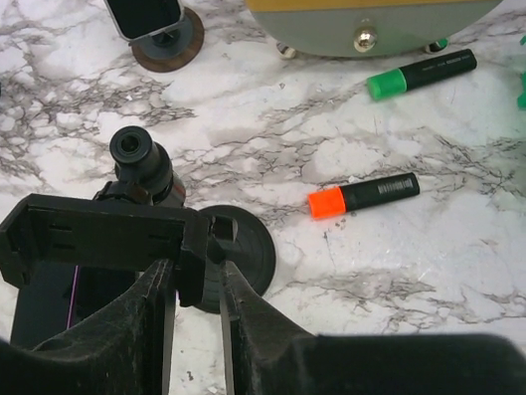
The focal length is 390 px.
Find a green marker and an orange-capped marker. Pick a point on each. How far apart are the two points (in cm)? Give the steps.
Green marker: at (422, 74), depth ≈ 39.6 cm
Orange-capped marker: at (364, 195), depth ≈ 38.0 cm
Offset in the image plane ≈ 14.2 cm
Depth offset = 39.6 − 38.0 = 1.6 cm
Distance = √(offset in the image plane² + depth offset²) = √(14.2² + 1.6²) = 14.3 cm
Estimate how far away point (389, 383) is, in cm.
3.1
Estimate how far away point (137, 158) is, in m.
0.167
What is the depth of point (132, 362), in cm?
8.1
